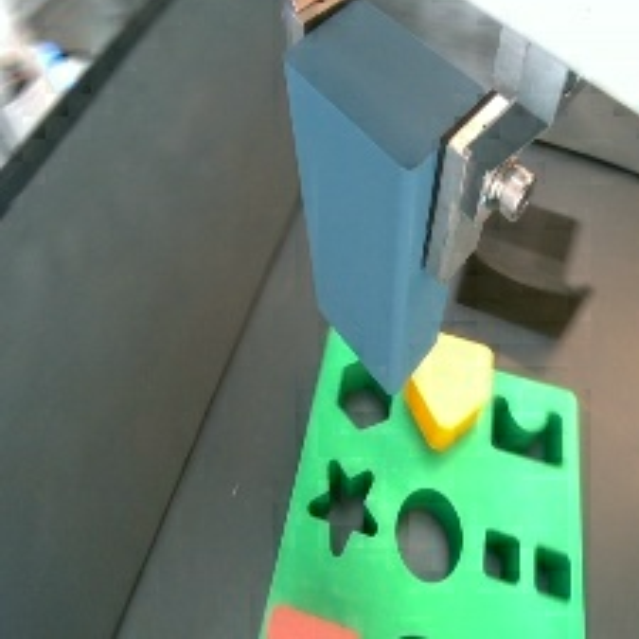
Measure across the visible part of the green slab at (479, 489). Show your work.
Real size: about 23.1 cm
Edges: (298, 484), (579, 492)
Apparent size = sqrt((579 - 298)^2 + (492 - 484)^2) = 281 px
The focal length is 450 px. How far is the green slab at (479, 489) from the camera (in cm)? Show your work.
Depth = focal length * real size / apparent size = 450 * 23.1 / 281 = 37.0 cm
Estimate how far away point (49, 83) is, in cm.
48.0
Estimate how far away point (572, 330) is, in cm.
48.5
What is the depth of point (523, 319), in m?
0.480
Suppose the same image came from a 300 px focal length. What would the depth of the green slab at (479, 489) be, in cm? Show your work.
Depth = focal length * real size / apparent size = 300 * 23.1 / 281 = 24.7 cm
